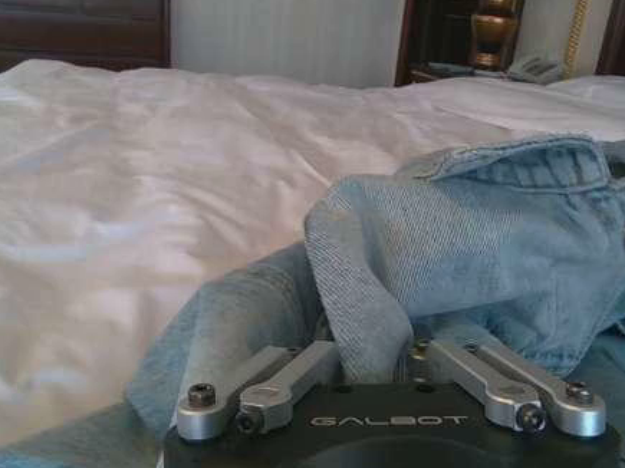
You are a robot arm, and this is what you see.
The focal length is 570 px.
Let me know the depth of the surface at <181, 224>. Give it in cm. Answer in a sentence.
In this image, the depth of the surface at <181, 224> is roughly 54.6 cm.
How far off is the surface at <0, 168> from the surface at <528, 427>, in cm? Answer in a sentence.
The actual distance between the surface at <528, 427> and the surface at <0, 168> is close to 67.8 cm.
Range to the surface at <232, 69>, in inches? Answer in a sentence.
The estimated depth of the surface at <232, 69> from the camera is 136.1 in.
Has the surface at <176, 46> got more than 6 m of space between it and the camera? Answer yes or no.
no
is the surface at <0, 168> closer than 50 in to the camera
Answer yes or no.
yes
